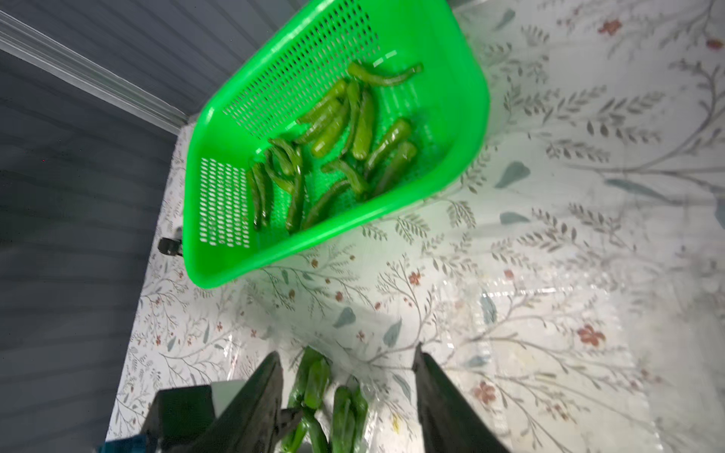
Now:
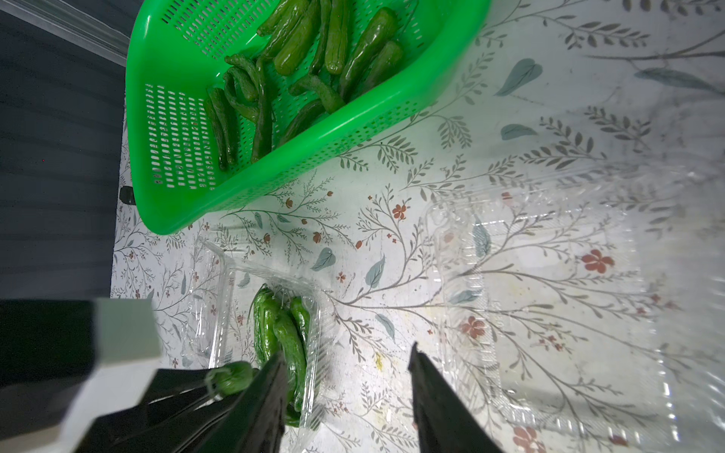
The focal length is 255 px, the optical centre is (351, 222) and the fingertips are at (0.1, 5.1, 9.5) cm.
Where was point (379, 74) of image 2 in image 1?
[397, 165]
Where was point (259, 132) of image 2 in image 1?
[294, 203]
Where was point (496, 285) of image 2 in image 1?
[503, 352]
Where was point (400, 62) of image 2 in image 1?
[415, 158]
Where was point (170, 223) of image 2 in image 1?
[212, 279]
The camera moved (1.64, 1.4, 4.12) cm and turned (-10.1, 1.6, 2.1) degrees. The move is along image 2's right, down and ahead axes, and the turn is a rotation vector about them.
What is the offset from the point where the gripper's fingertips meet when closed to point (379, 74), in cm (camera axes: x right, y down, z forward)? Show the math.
Match in image 1: (397, 165)
Lens distortion: small, but non-square pixels can throw off triangulation
Depth ≈ 23.0 cm
Right of the camera ≈ 2.6 cm
Down from the camera ≈ -12.4 cm
From the fingertips = (right, down, depth) − fingertips = (2.6, -12.4, 23.0) − (0.1, 5.1, 9.5) = (2.5, -17.5, 13.5) cm
Would the fingertips close on that exact spot? no
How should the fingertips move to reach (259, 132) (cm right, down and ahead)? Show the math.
Match in image 1: (294, 203)
Lens distortion: small, but non-square pixels can throw off triangulation
Depth ≈ 29.0 cm
Right of the camera ≈ -10.4 cm
Down from the camera ≈ -9.5 cm
From the fingertips = (right, down, depth) − fingertips = (-10.4, -9.5, 29.0) − (0.1, 5.1, 9.5) = (-10.5, -14.6, 19.5) cm
Would the fingertips close on that exact spot? no
